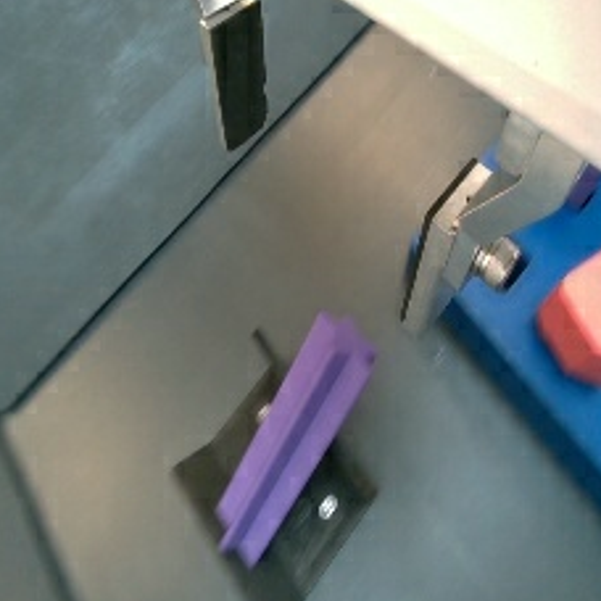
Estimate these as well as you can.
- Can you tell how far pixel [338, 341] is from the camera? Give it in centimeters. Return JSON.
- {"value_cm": 24.6}
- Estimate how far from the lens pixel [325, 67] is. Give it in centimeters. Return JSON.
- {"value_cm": 45.0}
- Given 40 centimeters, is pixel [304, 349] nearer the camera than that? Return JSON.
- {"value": true}
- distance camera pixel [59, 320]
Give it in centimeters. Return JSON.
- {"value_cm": 39.5}
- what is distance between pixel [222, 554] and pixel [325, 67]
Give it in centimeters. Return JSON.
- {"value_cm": 37.4}
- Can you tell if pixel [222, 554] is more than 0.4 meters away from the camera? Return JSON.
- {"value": false}
